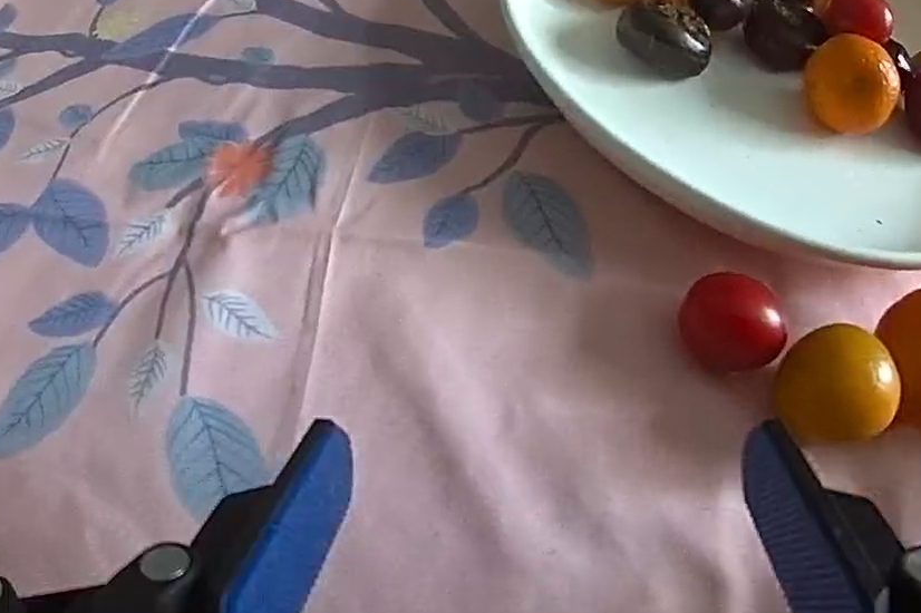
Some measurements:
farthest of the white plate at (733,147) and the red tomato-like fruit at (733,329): white plate
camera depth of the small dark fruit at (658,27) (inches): 10
